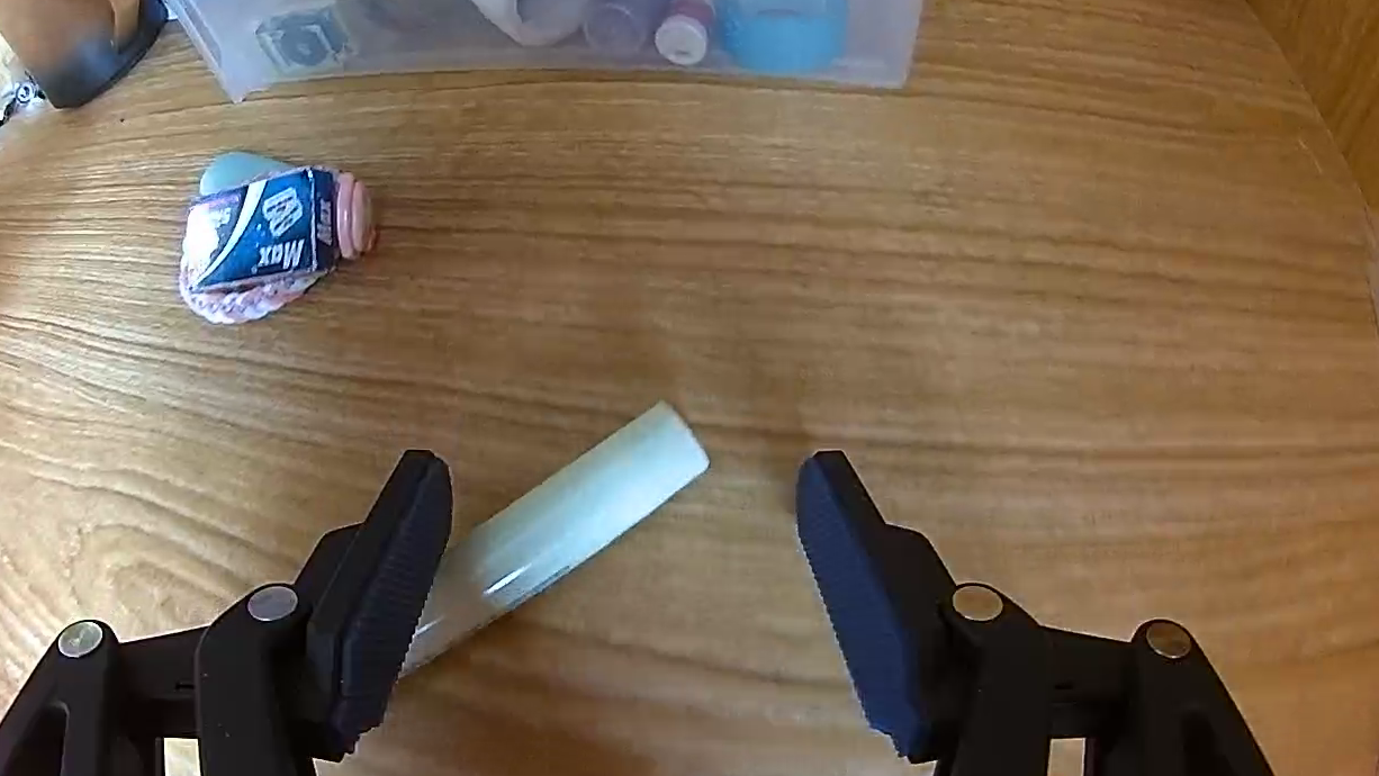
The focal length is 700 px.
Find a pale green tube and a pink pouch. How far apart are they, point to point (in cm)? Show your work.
Pale green tube: at (564, 529), depth ≈ 12.1 cm
Pink pouch: at (235, 305), depth ≈ 17.1 cm
Offset in the image plane ≈ 10.4 cm
Depth offset = 17.1 − 12.1 = 5.0 cm
Straight-line distance = √(offset in the image plane² + depth offset²) = √(10.4² + 5.0²) = 11.5 cm
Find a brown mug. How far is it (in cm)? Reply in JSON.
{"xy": [57, 0], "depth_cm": 24.2}
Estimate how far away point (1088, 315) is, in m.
0.133
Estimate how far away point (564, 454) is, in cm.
13.9
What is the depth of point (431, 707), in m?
0.111
